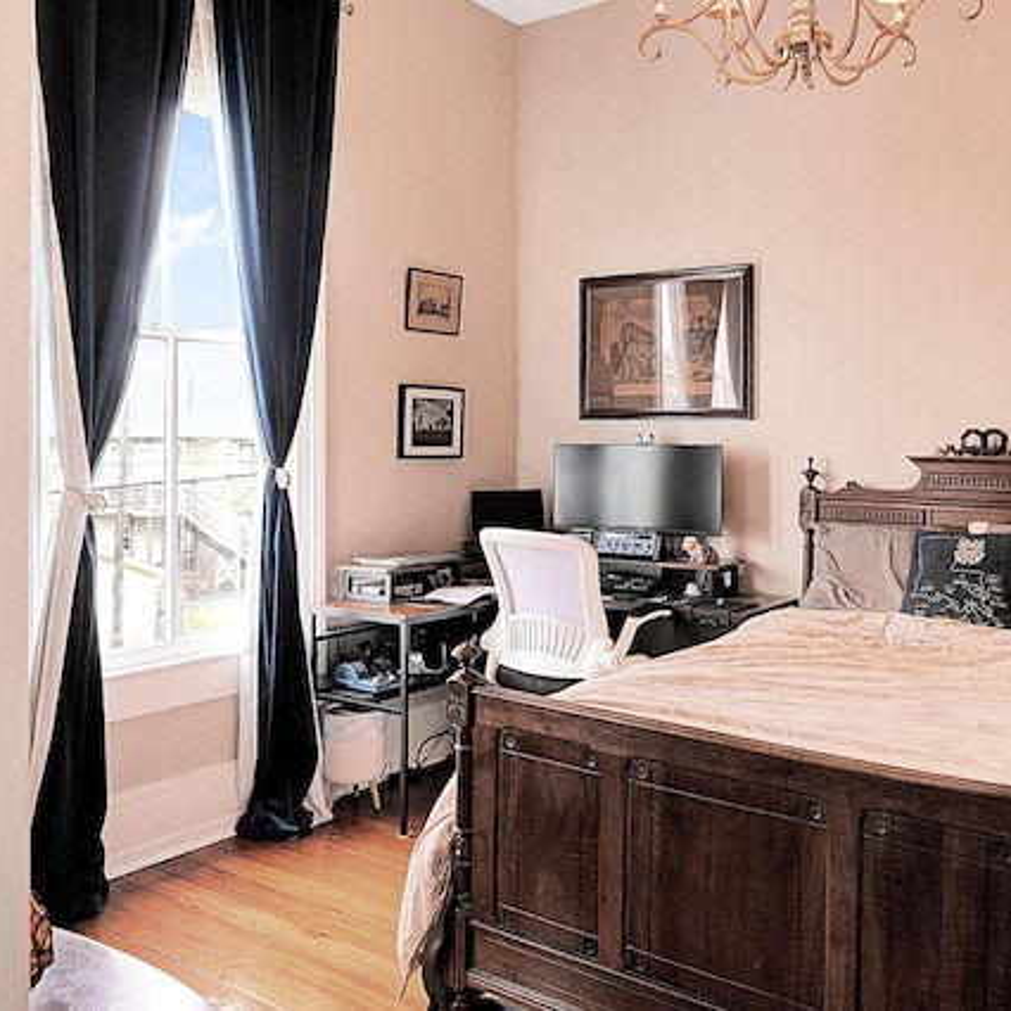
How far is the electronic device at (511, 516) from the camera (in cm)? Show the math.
Edge pixels: (469, 517), (544, 507)
Actual size ≈ 34.7 cm
Apparent size = √((544 - 469)² + (517 - 507)²) = 76 px
Focal length ≈ 1100 px
Depth = focal length · actual size / apparent size = 1100 · 34.7 / 76 = 502.2 cm
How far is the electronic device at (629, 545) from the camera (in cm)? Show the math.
Edge pixels: (596, 542), (662, 546)
Actual size ≈ 28.7 cm
Apparent size = √((662 - 596)² + (546 - 542)²) = 66 px
Depth = focal length · actual size / apparent size = 1100 · 28.7 / 66 = 478.3 cm
